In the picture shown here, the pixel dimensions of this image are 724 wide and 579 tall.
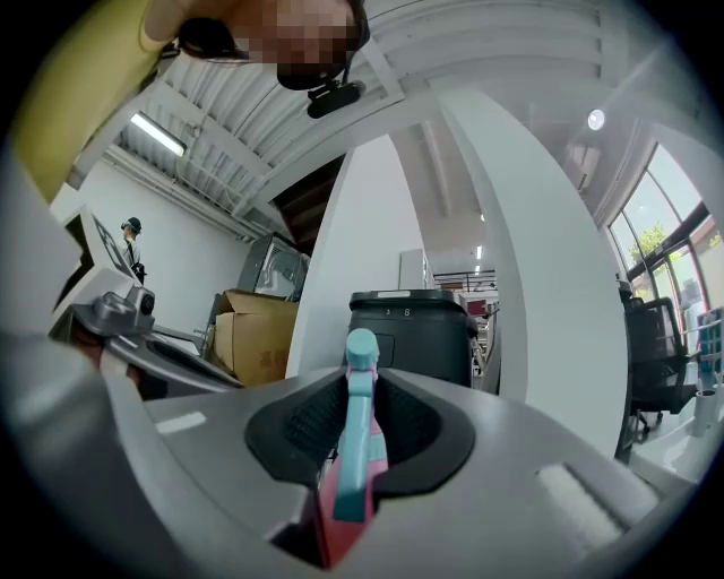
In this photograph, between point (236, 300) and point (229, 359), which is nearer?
point (229, 359)

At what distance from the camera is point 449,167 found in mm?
3656

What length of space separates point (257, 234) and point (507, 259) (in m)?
3.281

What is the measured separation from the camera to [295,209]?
2.115 metres

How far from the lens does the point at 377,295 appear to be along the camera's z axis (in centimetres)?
65.6

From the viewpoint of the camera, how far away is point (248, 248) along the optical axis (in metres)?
2.909

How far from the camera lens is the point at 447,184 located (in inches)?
162.41

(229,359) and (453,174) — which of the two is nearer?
(229,359)

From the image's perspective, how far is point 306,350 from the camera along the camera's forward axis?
743mm

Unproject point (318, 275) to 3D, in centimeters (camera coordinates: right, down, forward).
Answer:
(-23.0, -5.8, 84.6)

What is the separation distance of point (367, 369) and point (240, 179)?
2.900 metres

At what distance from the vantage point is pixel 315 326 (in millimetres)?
800

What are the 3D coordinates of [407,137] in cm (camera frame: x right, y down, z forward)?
(104.9, -358.4, 325.5)

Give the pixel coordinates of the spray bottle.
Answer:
(360, 452)

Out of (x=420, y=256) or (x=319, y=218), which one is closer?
(x=420, y=256)

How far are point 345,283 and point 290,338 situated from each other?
0.460 m

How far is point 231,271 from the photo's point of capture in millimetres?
2635

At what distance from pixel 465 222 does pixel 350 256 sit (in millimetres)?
5585
